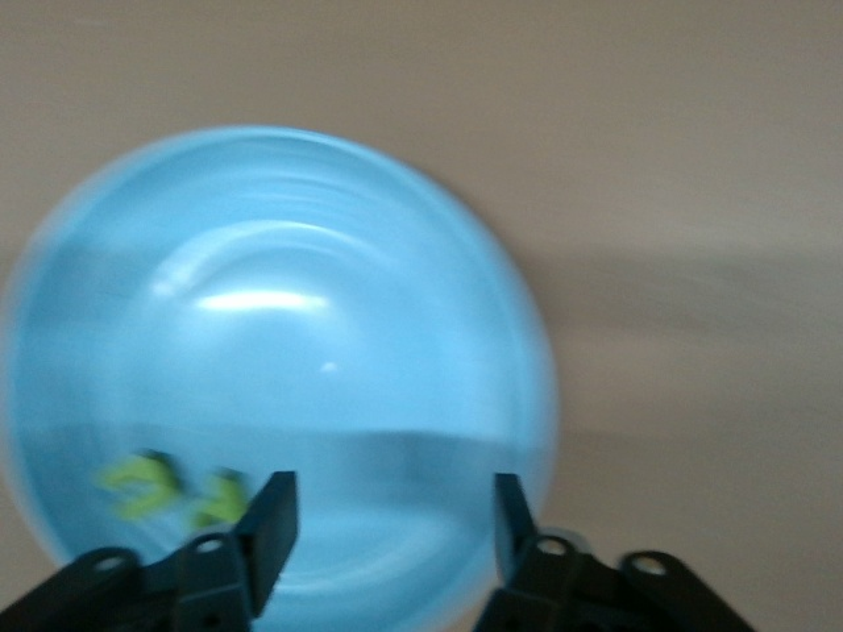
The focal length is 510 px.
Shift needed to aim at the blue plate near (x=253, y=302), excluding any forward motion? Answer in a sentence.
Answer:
Shift it 2.2 inches to the left and 2.6 inches up.
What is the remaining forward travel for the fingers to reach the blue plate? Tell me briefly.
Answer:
Roughly 1.6 inches.
